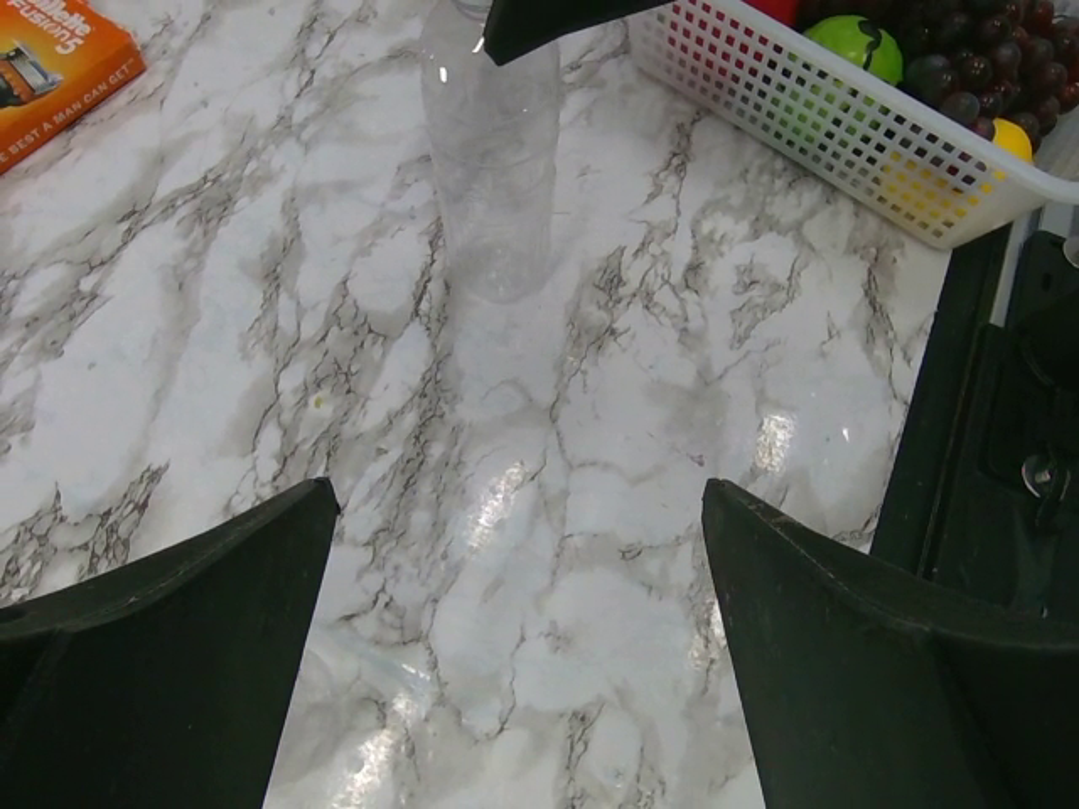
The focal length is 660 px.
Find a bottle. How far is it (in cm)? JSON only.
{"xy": [493, 117], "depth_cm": 28.7}
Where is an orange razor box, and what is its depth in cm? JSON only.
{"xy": [64, 58], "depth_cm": 44.9}
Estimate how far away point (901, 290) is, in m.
0.444
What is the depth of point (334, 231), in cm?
43.2
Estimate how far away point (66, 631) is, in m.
0.069
